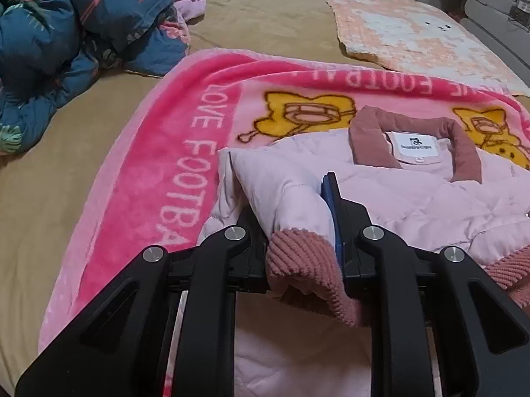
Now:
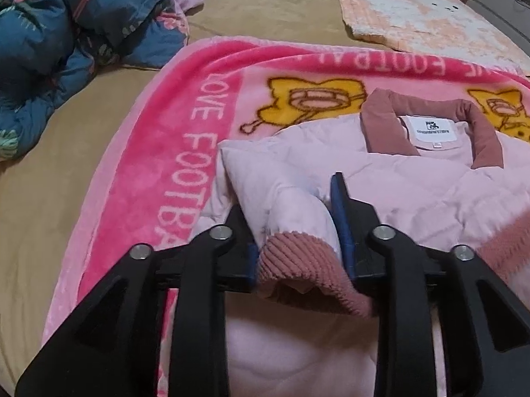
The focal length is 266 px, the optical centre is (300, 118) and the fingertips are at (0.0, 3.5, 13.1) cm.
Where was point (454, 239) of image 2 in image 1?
[434, 245]
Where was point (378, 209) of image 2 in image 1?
[369, 210]
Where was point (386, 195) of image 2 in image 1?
[368, 202]
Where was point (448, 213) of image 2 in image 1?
[424, 221]
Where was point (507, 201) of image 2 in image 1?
[479, 212]
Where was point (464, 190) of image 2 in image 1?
[440, 200]
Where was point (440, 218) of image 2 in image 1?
[417, 226]
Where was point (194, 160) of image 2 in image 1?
[194, 164]
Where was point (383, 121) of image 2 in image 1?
[369, 136]
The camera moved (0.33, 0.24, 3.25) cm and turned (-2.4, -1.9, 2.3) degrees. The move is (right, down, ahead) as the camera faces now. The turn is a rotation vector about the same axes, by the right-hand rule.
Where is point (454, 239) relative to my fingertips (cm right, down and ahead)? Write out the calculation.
Same point in image 1: (434, 245)
Lens distortion: too large to triangulate
Depth by eye ≈ 17.7 cm
Right of the camera ≈ 12.8 cm
Down from the camera ≈ 10.1 cm
Offset = (right, down, depth) - fingertips = (12.8, 10.1, 17.7) - (0.0, 3.5, 13.1) = (12.8, 6.6, 4.6) cm
Between the fingers? no
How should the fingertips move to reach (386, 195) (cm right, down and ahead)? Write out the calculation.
Same point in image 1: (368, 202)
Lens distortion: small
Without the rotation = (368, 202) rotated by (2.4, 1.9, -2.3) degrees = (380, 188)
Disparity in y = 188 - 195 = -7 px, too small to triangulate
Depth by eye ≈ 22.0 cm
Right of the camera ≈ 7.6 cm
Down from the camera ≈ 6.8 cm
Offset = (right, down, depth) - fingertips = (7.6, 6.8, 22.0) - (0.0, 3.5, 13.1) = (7.6, 3.3, 8.9) cm
Between the fingers? no
